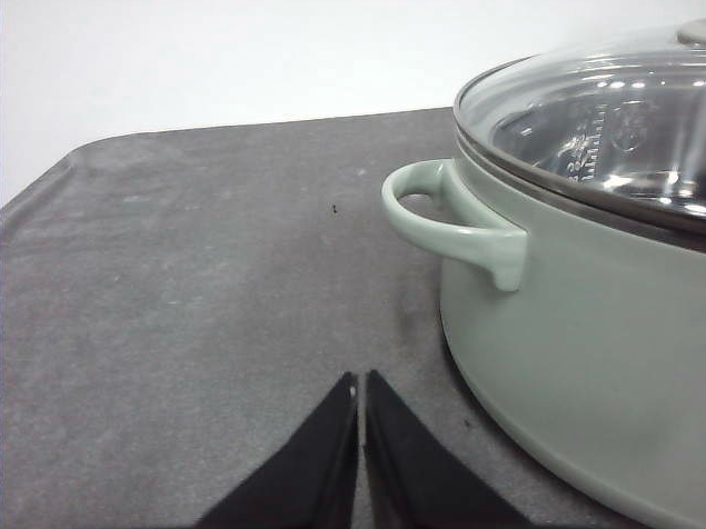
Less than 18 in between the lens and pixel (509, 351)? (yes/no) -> yes
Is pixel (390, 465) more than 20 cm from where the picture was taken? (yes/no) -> no
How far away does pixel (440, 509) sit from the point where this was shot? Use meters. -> 0.072 m
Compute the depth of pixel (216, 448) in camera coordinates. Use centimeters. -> 26.2 cm
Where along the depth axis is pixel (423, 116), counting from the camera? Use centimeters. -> 70.8 cm
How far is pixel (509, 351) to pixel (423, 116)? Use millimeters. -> 567 mm
